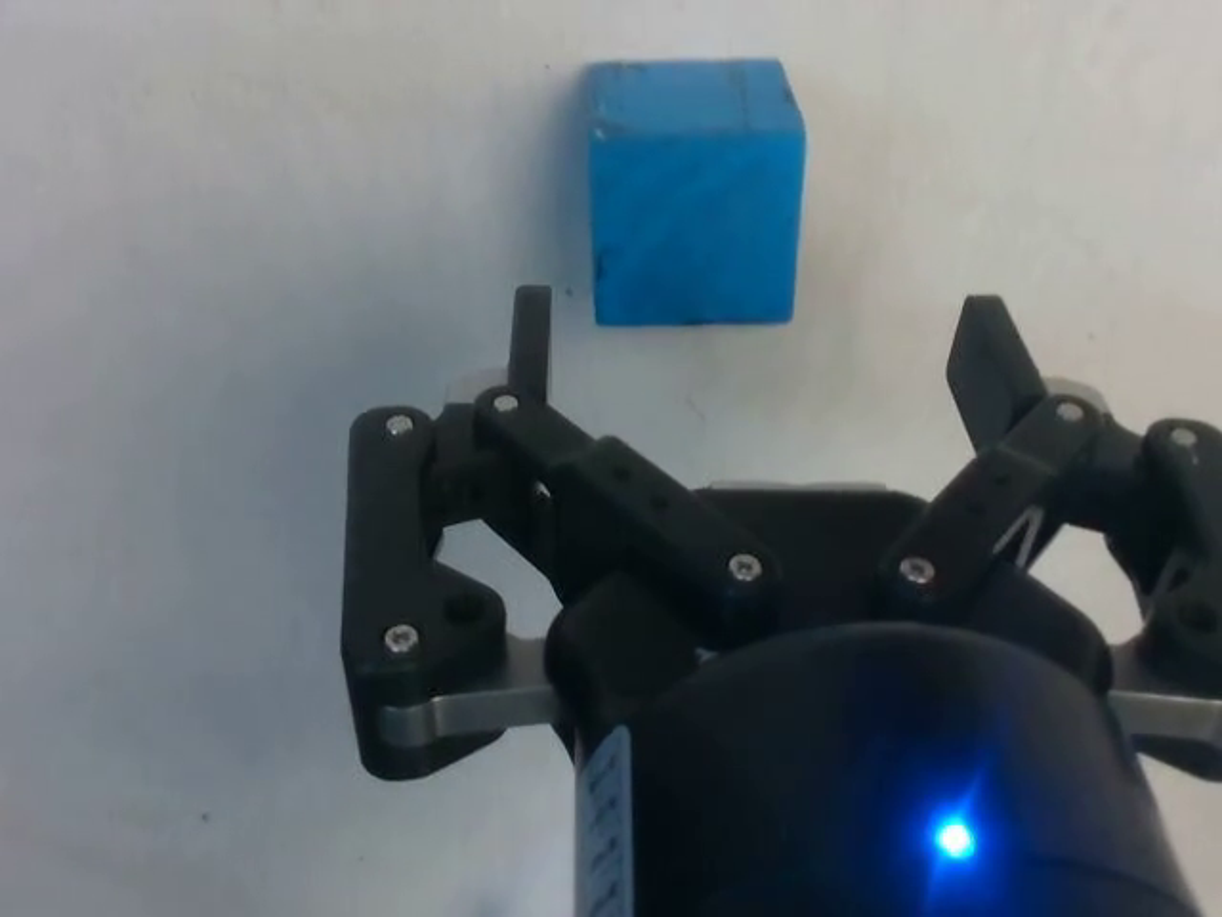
width of the blue cube? Use centimeters. Say it as you would aloud.
five centimetres
Please tell me the depth of the blue cube as seen from the camera. Use centimeters. Say it as you would aloud.
twenty-six centimetres
